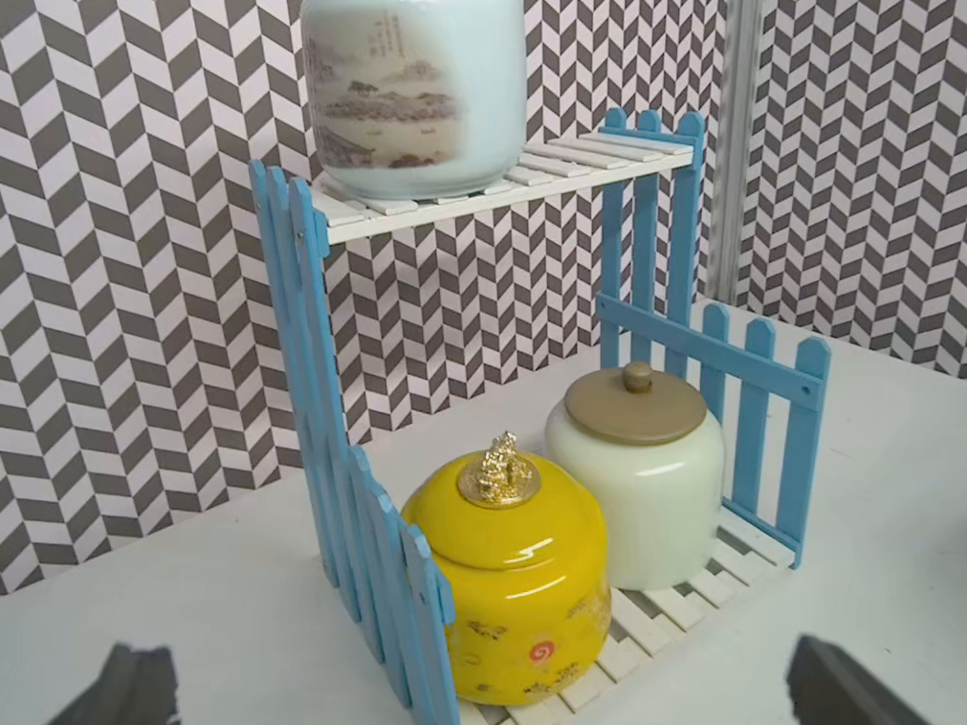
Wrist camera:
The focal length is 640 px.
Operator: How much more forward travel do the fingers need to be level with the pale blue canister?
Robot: 0.264 metres
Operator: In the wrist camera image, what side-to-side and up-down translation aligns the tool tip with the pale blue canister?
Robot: left: 0.020 metres, then up: 0.041 metres
